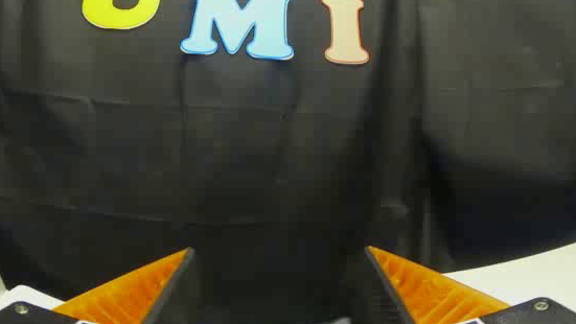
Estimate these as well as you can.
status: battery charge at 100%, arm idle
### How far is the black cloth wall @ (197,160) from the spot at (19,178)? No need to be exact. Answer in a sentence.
distance from the black cloth wall @ (197,160) to the spot at (19,178) is roughly 60 centimetres

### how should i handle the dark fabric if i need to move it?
pinch it lightly and move it slowly so it doesn't get yanked down or snag.

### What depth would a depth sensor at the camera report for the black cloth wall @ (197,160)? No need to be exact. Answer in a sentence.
By my estimate, the black cloth wall @ (197,160) is 99 centimetres from the camera.

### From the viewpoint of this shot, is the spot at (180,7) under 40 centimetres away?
nope

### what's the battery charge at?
100%

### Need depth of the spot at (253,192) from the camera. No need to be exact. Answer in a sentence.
In this image, the depth of the spot at (253,192) is roughly 104 centimetres.

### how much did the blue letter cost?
can't tell from the photo

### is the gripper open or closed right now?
it's open, with a wide gap between the two fingers.

